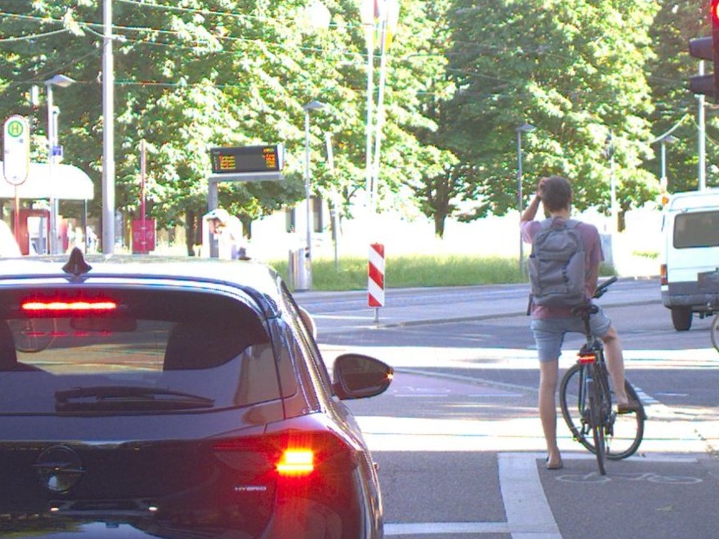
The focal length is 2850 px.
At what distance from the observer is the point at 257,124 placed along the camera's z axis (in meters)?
78.5

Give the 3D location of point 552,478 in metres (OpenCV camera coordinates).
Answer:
(1.19, 1.29, 17.66)

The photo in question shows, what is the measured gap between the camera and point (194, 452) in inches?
286

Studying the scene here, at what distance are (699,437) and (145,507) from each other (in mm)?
14794

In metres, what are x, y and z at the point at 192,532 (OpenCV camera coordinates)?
(-0.42, 0.67, 7.24)

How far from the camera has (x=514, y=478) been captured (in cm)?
1765

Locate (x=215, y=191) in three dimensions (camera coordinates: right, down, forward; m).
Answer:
(-3.85, -2.07, 76.33)

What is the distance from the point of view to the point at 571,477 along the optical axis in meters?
17.8

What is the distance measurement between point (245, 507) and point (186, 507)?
0.17 metres

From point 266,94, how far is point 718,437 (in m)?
58.5

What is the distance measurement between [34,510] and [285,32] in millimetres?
68542

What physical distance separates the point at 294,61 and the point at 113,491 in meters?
71.0

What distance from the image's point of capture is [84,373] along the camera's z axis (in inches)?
301

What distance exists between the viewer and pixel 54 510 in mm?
7191

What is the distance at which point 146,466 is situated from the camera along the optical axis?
7.23 m

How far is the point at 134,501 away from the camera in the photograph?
285 inches

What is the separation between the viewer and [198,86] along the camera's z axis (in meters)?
77.0
